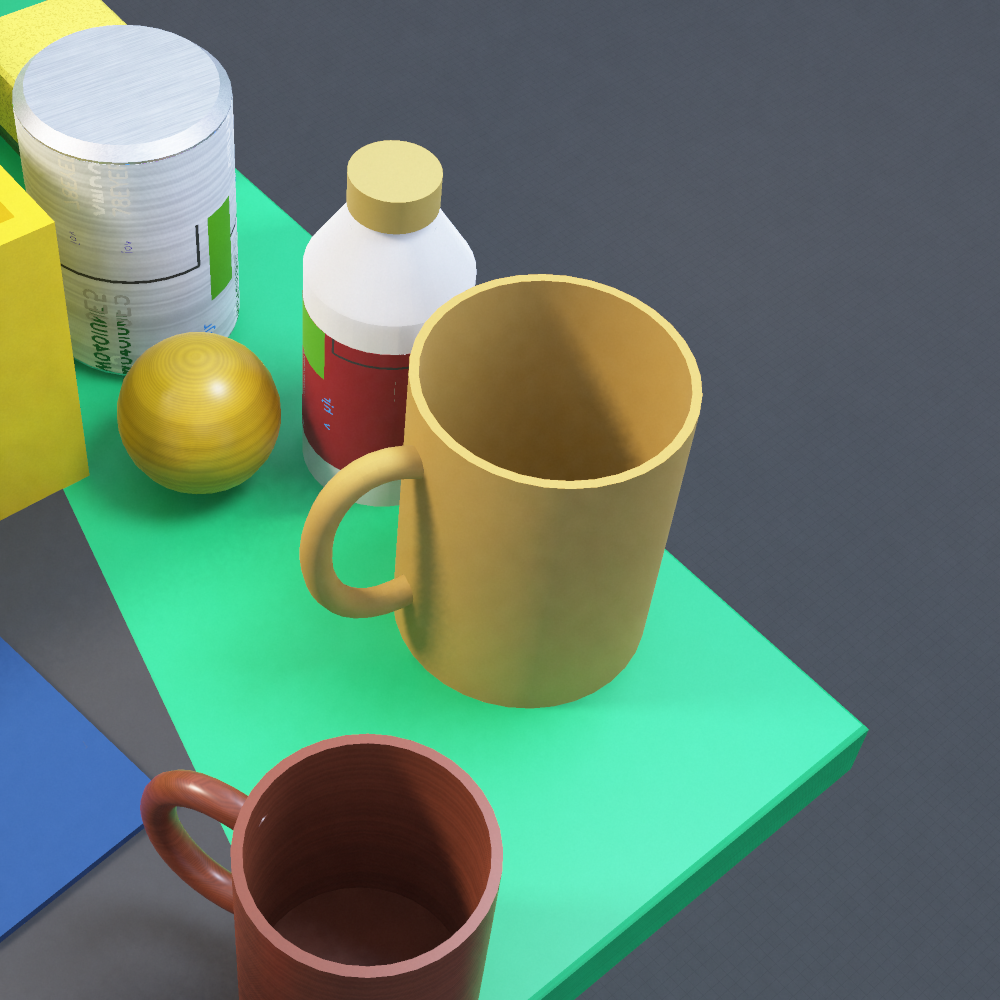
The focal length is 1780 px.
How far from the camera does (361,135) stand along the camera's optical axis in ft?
6.086

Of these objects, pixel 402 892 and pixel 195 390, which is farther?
pixel 195 390

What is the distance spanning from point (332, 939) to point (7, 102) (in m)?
0.384

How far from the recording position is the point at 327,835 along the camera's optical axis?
0.509 m

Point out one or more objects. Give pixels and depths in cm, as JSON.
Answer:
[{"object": "mug", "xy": [345, 870], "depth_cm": 52.9}, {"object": "ball", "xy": [198, 413], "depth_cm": 59.4}]

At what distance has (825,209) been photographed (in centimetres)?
184.4

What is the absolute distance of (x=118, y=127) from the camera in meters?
0.591

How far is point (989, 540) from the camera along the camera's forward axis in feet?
5.166

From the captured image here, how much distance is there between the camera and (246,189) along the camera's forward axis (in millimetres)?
742

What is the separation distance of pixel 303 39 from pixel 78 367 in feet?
4.465

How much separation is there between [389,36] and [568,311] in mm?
1480

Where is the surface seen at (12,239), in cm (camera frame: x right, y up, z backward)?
(-14.8, 7.9, -53.9)

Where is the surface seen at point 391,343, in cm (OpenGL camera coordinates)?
(-3.5, 5.1, -57.6)

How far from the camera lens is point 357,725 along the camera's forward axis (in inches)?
22.83

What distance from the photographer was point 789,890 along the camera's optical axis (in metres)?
1.336

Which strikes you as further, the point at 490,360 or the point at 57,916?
the point at 490,360

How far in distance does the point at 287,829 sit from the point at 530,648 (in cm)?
10.8

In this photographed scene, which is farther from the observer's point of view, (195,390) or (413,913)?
(195,390)
